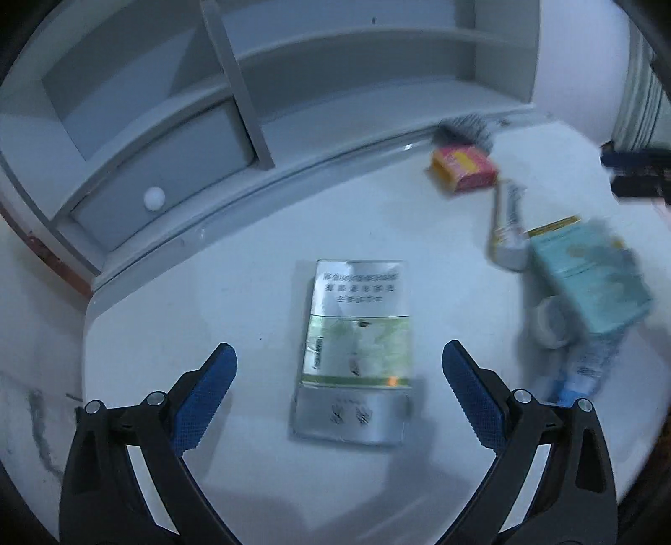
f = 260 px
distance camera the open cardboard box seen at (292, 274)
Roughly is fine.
No open cardboard box in view, so I can't say.
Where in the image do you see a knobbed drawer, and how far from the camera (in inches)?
(167, 184), 8 inches
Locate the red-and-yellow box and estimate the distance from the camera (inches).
(466, 167), 7 inches
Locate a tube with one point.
(509, 221)
